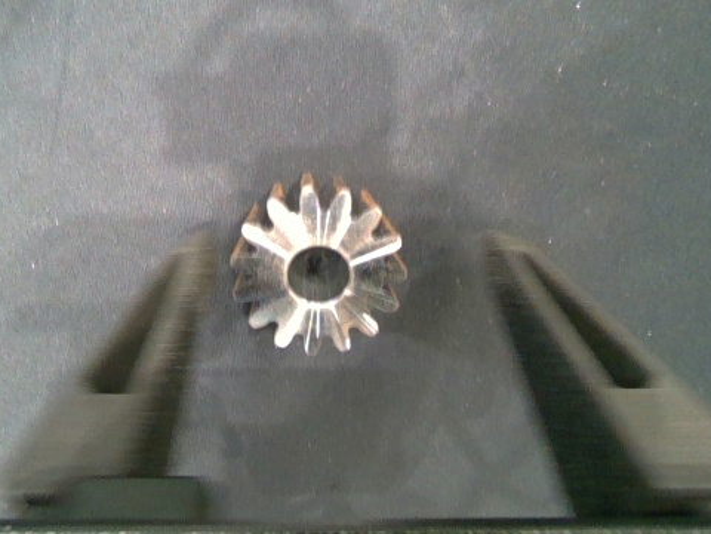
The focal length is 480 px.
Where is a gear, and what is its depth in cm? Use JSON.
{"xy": [317, 264], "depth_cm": 11.5}
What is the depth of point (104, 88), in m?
0.12
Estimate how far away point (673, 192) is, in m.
0.13
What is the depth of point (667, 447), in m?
0.07
